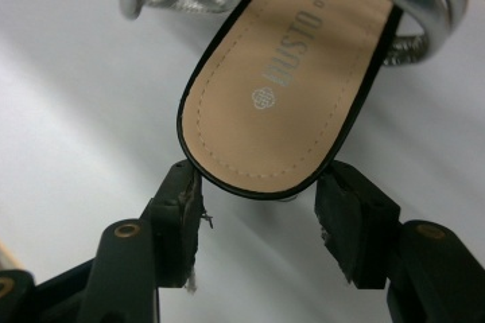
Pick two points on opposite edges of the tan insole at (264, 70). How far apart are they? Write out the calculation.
Real size ≈ 4.1 cm
Opposite edges: (217, 47), (347, 112)
Size in pixels = √((347 - 217)² + (112 - 47)²) = 145 px
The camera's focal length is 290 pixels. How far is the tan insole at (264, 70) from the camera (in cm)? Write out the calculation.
Distance from the camera = focal length × real size / size in pixels = 290 × 4.1 / 145 = 8.2 cm
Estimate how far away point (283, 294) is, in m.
0.134
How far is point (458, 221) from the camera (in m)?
0.131
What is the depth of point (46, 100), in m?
0.155
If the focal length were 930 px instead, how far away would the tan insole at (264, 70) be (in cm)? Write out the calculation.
Distance from the camera = focal length × real size / size in pixels = 930 × 4.1 / 145 = 26.3 cm
